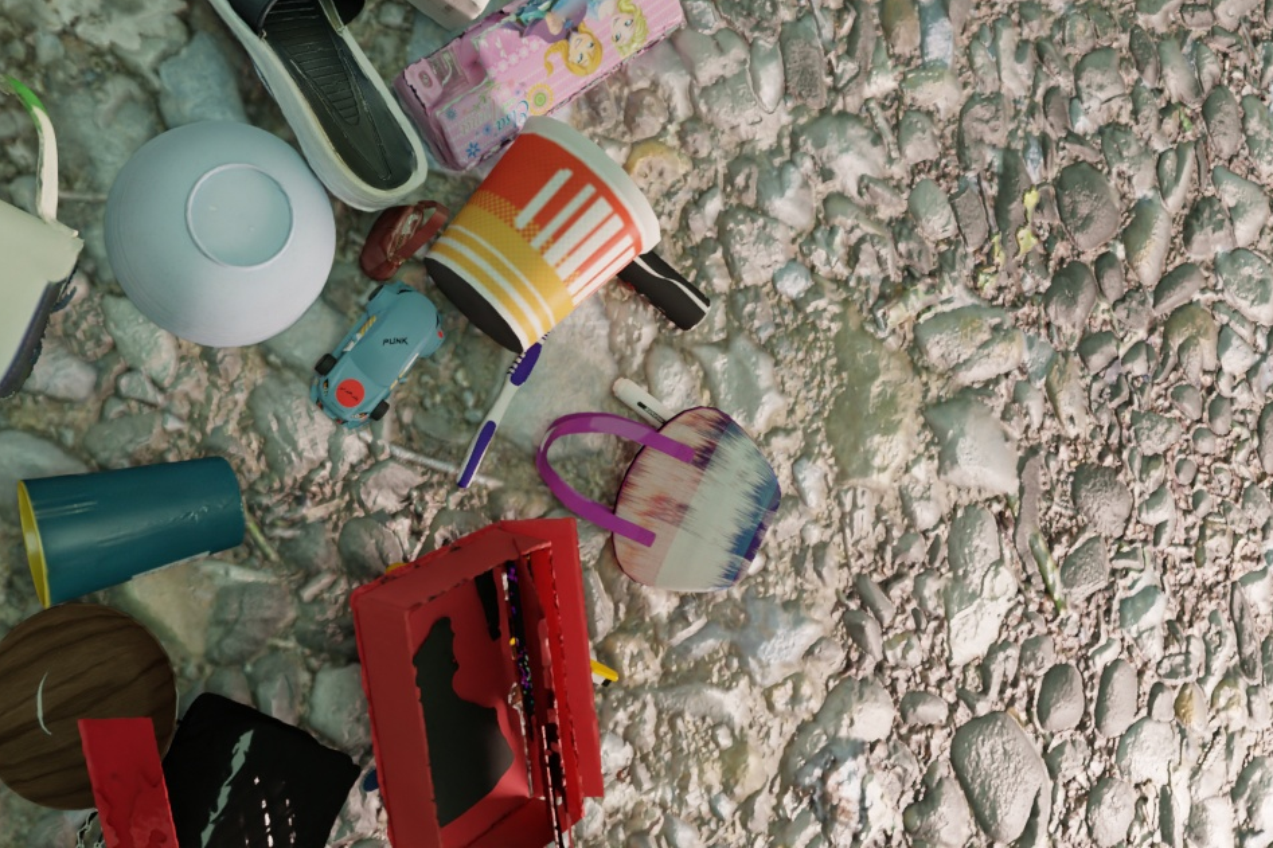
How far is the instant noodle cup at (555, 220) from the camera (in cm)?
84.4
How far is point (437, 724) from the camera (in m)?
0.840
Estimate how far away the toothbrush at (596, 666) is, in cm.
86.3
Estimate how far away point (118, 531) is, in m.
0.714
